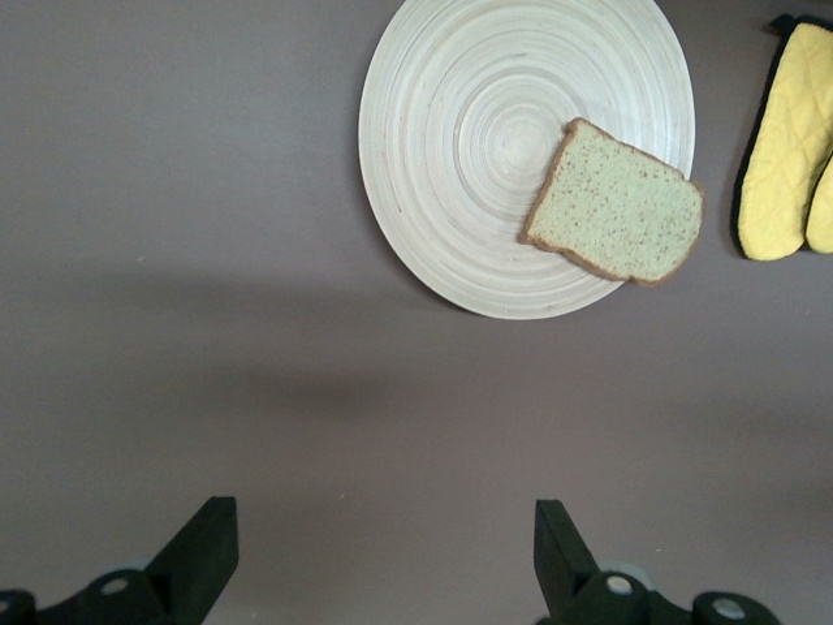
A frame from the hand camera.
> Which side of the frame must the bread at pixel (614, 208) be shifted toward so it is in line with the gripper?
Left.
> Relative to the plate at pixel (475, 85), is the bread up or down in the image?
Down.
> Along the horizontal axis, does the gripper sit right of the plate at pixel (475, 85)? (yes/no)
No.
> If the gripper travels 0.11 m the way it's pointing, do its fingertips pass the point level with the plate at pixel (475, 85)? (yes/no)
No.
